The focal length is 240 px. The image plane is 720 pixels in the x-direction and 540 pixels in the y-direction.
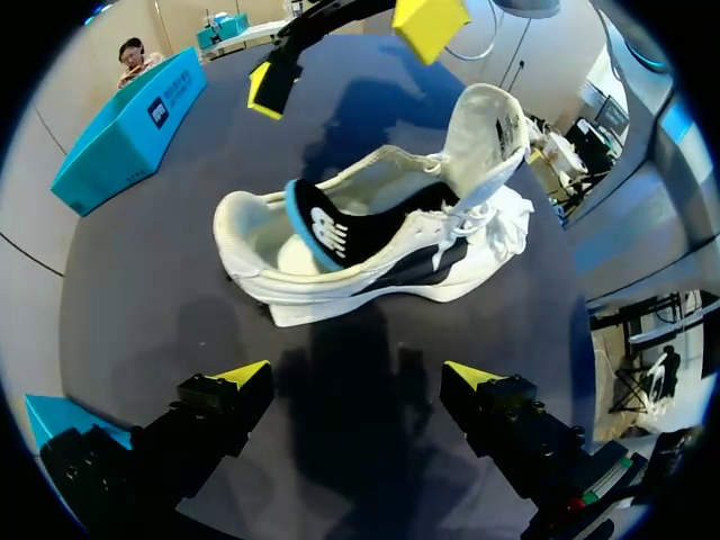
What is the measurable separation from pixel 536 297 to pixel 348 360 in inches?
9.03

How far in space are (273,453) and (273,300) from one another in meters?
0.153

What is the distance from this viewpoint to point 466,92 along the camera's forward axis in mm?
99

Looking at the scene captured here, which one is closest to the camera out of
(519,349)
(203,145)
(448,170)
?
(448,170)

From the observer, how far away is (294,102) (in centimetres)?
32.2

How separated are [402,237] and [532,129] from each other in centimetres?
233.2

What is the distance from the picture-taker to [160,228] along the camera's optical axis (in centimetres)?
23.6

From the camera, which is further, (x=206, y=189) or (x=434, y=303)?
(x=206, y=189)

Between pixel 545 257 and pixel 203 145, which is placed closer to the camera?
pixel 545 257

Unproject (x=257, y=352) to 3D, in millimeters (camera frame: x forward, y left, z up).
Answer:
(199, 94, -71)

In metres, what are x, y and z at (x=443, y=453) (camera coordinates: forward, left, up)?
(0.173, -0.083, -0.174)

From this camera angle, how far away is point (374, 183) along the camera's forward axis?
6.41 inches

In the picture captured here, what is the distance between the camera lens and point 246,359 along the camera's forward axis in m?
0.196

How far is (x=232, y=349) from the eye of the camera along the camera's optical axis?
198 mm

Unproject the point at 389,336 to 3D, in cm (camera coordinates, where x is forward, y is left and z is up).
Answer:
(20.9, -2.9, -5.5)

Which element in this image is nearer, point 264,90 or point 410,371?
point 264,90

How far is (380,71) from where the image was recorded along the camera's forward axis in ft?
1.258

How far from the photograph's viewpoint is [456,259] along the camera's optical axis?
6.83 inches

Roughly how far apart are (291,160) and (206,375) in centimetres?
27.1

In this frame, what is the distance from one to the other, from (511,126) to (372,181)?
0.102 metres

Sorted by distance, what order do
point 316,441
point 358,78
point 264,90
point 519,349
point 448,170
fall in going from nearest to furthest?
1. point 264,90
2. point 448,170
3. point 316,441
4. point 519,349
5. point 358,78

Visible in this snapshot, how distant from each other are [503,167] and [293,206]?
0.337 feet

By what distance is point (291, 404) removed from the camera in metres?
0.185
